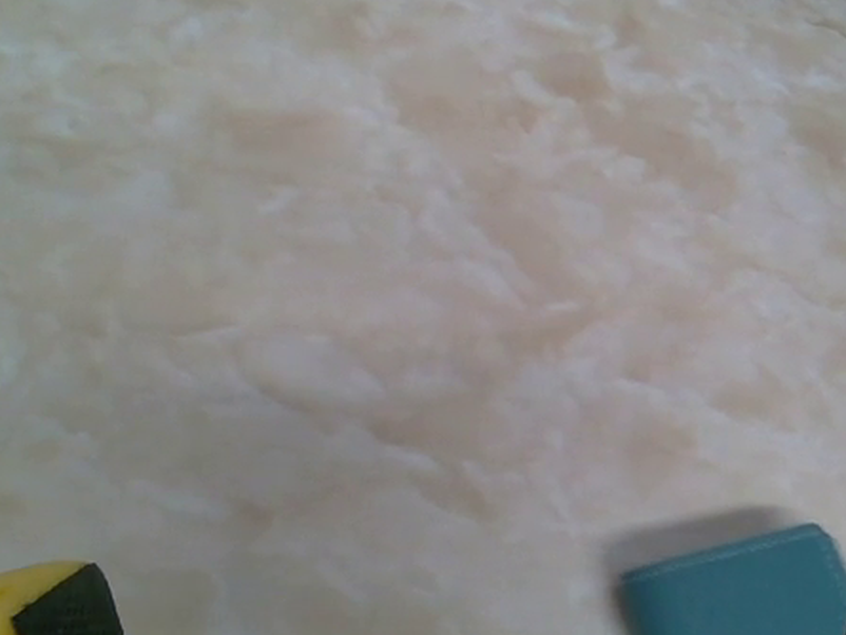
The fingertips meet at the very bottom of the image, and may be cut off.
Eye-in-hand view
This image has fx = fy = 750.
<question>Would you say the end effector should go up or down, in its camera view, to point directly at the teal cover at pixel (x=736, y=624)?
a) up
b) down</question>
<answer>b)</answer>
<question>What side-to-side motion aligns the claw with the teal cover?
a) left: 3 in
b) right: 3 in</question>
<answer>b)</answer>
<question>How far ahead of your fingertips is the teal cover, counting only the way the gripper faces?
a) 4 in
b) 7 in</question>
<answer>a)</answer>
